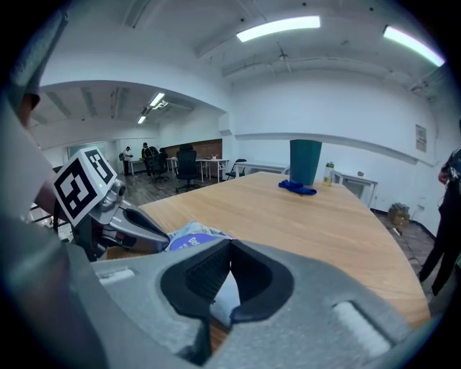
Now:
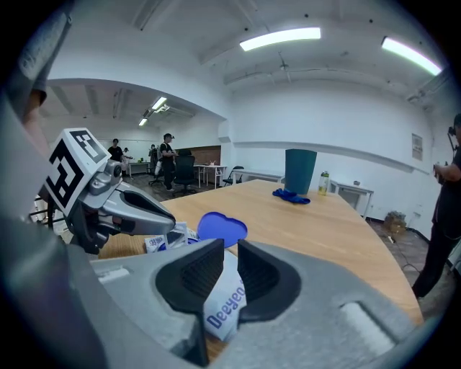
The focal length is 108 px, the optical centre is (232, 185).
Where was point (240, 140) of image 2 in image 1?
[242, 133]
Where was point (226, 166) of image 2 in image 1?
[228, 159]
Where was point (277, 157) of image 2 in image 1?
[280, 148]
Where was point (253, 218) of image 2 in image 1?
[261, 210]
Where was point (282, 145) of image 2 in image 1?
[285, 136]
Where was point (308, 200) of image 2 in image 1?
[315, 191]
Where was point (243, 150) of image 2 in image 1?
[244, 142]
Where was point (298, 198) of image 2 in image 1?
[305, 189]
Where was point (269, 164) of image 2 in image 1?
[272, 156]
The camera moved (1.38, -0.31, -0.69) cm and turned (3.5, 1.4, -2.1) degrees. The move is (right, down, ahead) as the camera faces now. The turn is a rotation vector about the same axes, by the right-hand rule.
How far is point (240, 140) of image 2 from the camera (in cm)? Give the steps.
Match in image 1: (242, 133)
Lens distortion: small
With the camera's turn undone = (242, 133) rotated by (-3.5, -1.4, 2.1) degrees = (241, 141)
Shift in x = 241 - 240 = 1 px, too small to triangulate
Depth by eye: about 289.1 cm
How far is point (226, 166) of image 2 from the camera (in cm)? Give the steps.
Match in image 1: (228, 159)
Lens distortion: small
With the camera's turn undone = (228, 159) rotated by (-3.5, -1.4, 2.1) degrees = (226, 166)
Shift in x = 226 - 226 = 0 px, too small to triangulate
Depth by eye: about 313.9 cm
